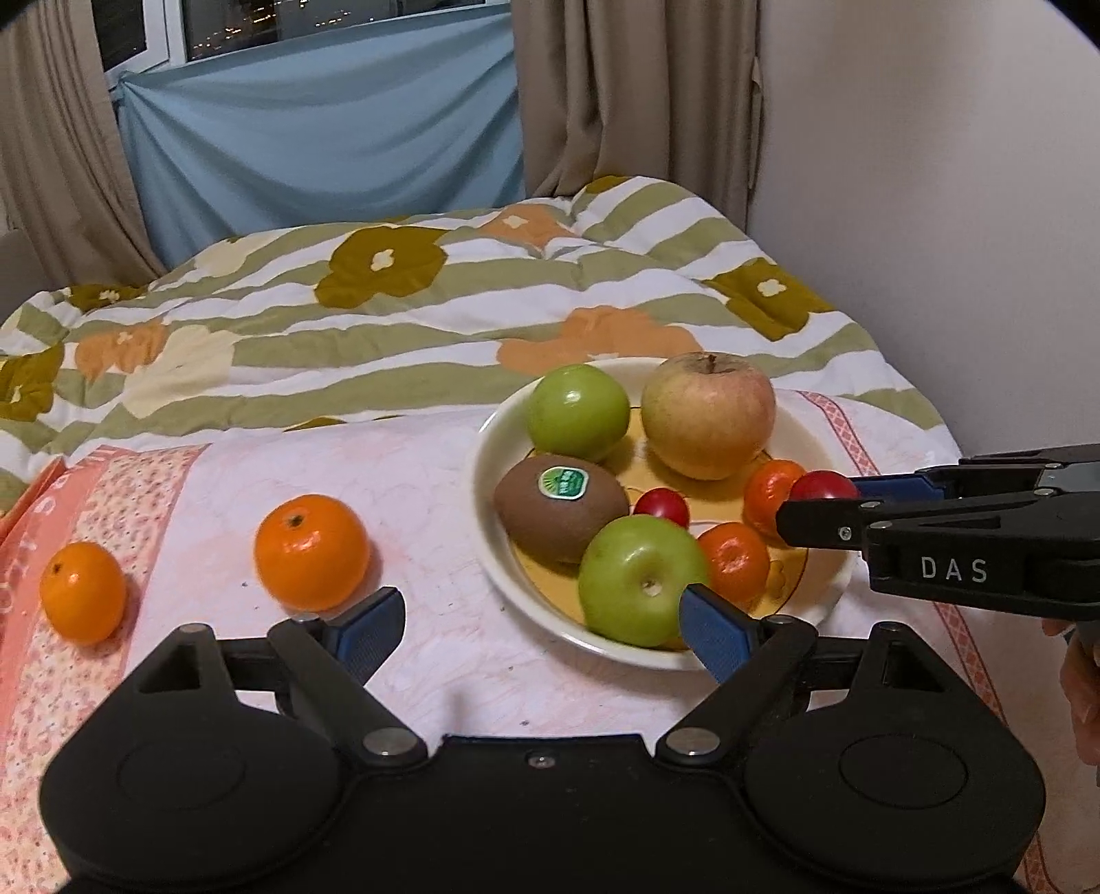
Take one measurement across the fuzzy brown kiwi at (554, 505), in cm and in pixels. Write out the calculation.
Actual span ≈ 5.1 cm
Endpoints: (516, 544), (595, 464)
Span in the image = √((595 - 516)² + (544 - 464)²) = 112 px
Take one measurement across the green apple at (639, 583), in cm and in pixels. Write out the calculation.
Actual span ≈ 5.1 cm
Endpoints: (617, 641), (666, 519)
Span in the image = √((666 - 617)² + (641 - 519)²) = 131 px
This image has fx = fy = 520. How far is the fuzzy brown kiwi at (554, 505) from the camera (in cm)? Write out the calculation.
Depth = focal length × actual span / span in the image = 520 × 5.1 / 112 = 23.7 cm
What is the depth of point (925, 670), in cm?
6.8
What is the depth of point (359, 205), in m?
1.238
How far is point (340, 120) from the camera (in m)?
1.058
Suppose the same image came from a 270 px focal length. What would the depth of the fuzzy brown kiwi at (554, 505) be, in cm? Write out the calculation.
Depth = focal length × actual span / span in the image = 270 × 5.1 / 112 = 12.3 cm
